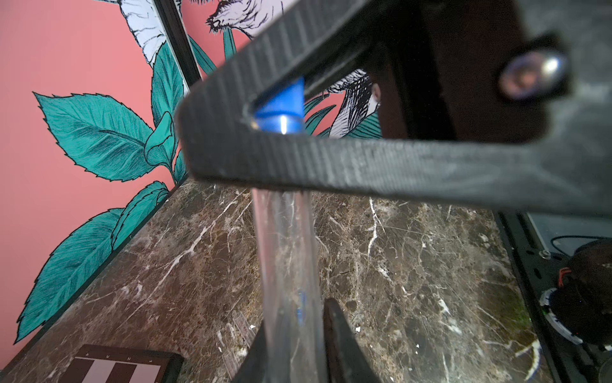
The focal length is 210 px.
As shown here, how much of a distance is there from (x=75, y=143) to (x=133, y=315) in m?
0.306

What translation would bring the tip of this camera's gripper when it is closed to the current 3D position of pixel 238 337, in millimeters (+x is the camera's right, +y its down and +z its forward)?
(-93, 161, 225)

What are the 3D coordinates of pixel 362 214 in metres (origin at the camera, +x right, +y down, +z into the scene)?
(0.131, 0.058, 0.455)

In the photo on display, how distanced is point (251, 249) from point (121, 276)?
24.4 cm

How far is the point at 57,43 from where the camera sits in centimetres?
35.3

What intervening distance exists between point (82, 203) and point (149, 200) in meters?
0.132

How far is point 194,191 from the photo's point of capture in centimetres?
54.6

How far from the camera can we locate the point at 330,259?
39.2 centimetres

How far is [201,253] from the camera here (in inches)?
16.64

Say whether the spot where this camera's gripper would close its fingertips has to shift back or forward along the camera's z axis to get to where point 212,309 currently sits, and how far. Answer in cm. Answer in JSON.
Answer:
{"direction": "forward", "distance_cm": 25.4}

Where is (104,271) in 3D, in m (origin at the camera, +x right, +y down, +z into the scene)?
(-0.377, 0.154, 0.411)

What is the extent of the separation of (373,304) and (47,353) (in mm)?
503

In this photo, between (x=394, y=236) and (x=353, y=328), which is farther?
(x=394, y=236)

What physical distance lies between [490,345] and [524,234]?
0.216 meters

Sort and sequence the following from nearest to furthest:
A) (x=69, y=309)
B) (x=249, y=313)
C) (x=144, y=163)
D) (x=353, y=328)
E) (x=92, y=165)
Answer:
(x=353, y=328) → (x=249, y=313) → (x=69, y=309) → (x=92, y=165) → (x=144, y=163)

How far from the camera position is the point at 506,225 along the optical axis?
1.339ft

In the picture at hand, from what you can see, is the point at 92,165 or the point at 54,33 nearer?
the point at 54,33

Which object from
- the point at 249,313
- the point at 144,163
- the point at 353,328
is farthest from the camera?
the point at 144,163

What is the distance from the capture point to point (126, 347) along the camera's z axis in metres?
0.323

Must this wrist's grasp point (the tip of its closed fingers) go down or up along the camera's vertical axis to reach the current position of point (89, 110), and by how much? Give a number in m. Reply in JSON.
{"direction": "up", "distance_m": 0.182}

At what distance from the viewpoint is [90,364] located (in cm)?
28.6

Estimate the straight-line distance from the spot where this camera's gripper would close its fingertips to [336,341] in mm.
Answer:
29

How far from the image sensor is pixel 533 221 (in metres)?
0.403

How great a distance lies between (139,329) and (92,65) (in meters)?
0.448

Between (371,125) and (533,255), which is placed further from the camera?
(371,125)

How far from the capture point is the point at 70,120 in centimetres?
38.1

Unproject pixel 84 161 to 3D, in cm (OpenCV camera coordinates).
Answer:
(-41.0, -4.3, 40.7)
